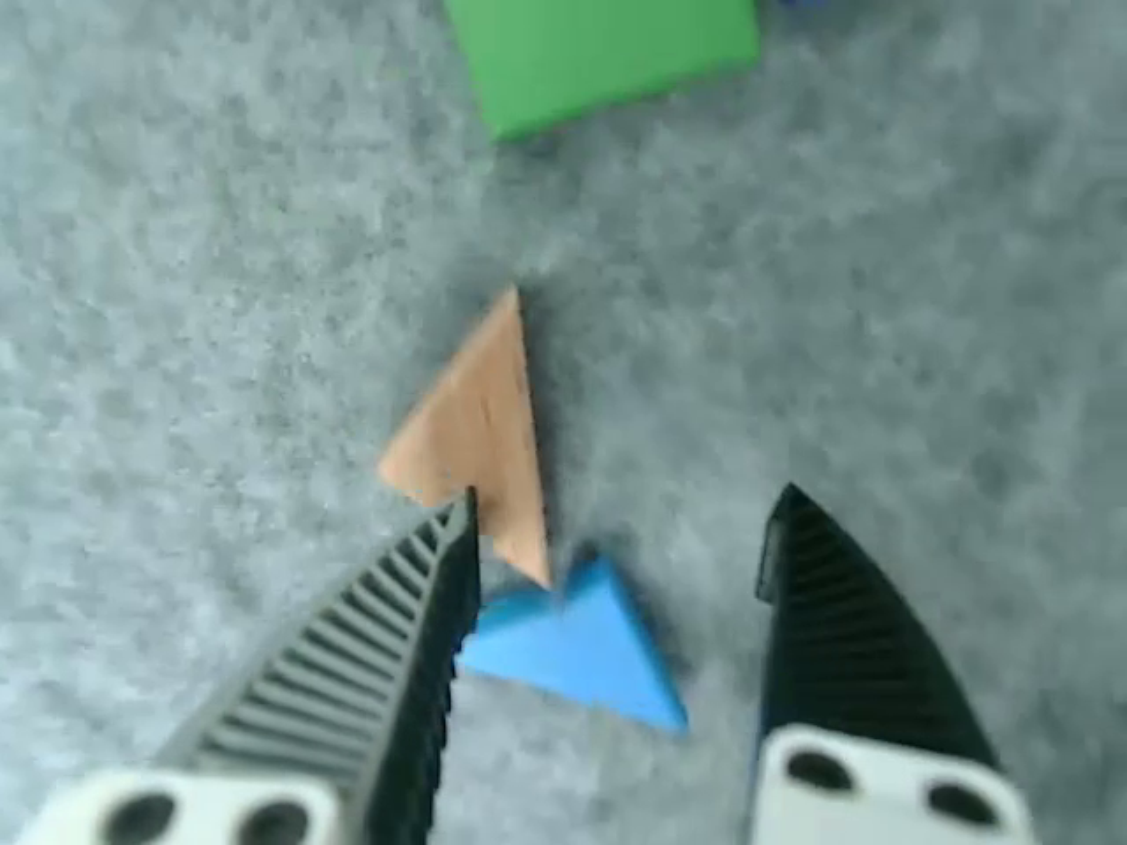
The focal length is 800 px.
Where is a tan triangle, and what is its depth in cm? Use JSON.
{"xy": [478, 432], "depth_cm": 11.7}
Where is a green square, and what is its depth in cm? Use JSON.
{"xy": [599, 53], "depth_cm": 9.4}
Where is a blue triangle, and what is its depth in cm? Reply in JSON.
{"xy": [573, 643], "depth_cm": 13.1}
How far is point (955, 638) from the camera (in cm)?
14.0
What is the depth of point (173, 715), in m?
0.143
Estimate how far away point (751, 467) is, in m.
0.125
